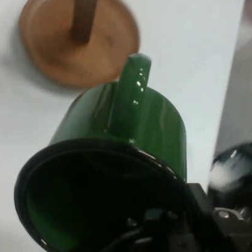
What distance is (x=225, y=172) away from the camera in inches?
36.35

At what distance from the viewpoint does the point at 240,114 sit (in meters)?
1.138

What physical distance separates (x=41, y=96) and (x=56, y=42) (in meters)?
0.070

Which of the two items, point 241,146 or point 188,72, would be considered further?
point 241,146

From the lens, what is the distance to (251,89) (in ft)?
3.841

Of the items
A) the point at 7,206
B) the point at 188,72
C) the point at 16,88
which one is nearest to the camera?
the point at 7,206

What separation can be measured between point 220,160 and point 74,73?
575 millimetres

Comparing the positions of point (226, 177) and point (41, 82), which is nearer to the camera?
point (41, 82)

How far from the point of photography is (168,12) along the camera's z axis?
0.522 metres

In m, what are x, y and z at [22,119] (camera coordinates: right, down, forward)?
(-0.120, -0.008, 0.437)

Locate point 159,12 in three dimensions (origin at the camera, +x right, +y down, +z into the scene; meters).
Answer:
(0.046, -0.155, 0.519)

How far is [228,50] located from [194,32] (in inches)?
2.03

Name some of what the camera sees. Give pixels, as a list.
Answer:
- green mug (116, 170)

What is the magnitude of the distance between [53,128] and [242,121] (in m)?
0.816

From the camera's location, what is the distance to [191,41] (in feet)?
1.683

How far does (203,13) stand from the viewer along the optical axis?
0.532m

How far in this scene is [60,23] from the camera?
47.0cm

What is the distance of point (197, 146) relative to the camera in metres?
0.465
